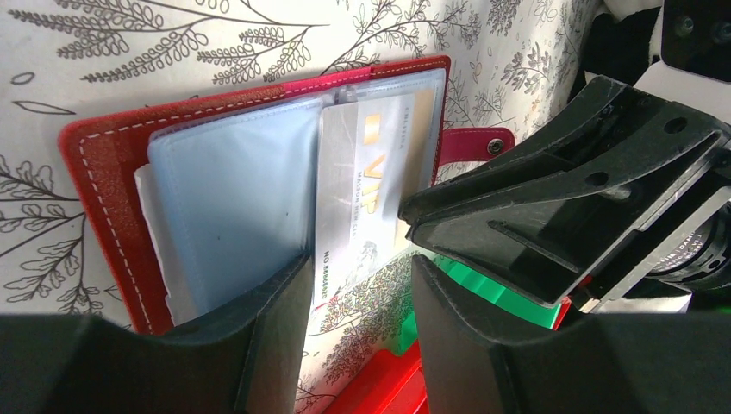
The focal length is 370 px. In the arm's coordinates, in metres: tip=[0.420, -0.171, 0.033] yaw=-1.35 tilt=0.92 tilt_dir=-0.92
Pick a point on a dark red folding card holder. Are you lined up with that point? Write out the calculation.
Dark red folding card holder: pixel (103, 142)
Going straight down, the gripper lands at: (341, 246)
Gap right in the picture ≈ -0.069 m
Gap up in the picture ≈ 0.065 m
Picture right, in the arm's axes = (cos(yaw), sin(yaw)) = (cos(-1.35), sin(-1.35)) = (0.219, -0.976)
Picture up, in the arm's axes = (-sin(yaw), cos(yaw)) = (0.976, 0.219)
Move = gap right * picture right + gap up * picture up = -0.069 * (0.219, -0.976) + 0.065 * (0.976, 0.219) = (0.048, 0.082) m
Goal = tip + move = (0.420, -0.171) + (0.048, 0.082) = (0.468, -0.089) m
Distance to move = sqrt(0.048^2 + 0.082^2) = 0.095 m
Lined up (within 0.02 m)? 0.095 >= 0.02, so no
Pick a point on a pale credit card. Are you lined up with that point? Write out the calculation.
Pale credit card: pixel (374, 131)
Going straight down, the gripper lands at: (341, 246)
Gap right in the picture ≈ 0.019 m
Gap up in the picture ≈ 0.046 m
Picture right, in the arm's axes = (cos(yaw), sin(yaw)) = (cos(-1.35), sin(-1.35)) = (0.219, -0.976)
Picture up, in the arm's axes = (-sin(yaw), cos(yaw)) = (0.976, 0.219)
Move = gap right * picture right + gap up * picture up = 0.019 * (0.219, -0.976) + 0.046 * (0.976, 0.219) = (0.049, -0.008) m
Goal = tip + move = (0.420, -0.171) + (0.049, -0.008) = (0.469, -0.179) m
Distance to move = sqrt(0.049^2 + (-0.008)^2) = 0.050 m
Lined up (within 0.02 m)? 0.050 >= 0.02, so no
